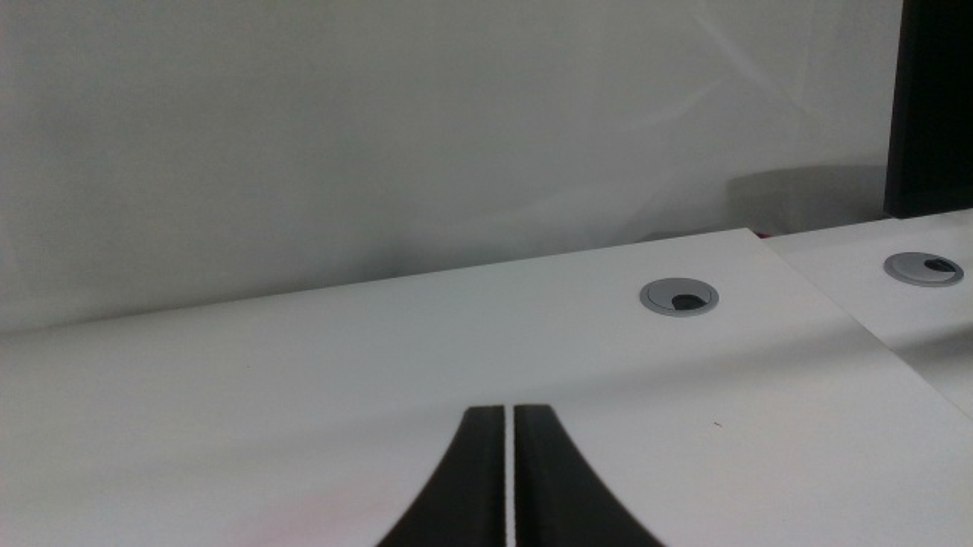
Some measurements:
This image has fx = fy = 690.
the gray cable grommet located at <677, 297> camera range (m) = 0.521
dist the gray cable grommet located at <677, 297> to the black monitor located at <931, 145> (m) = 0.190
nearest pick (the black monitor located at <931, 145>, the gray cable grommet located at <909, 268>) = black monitor
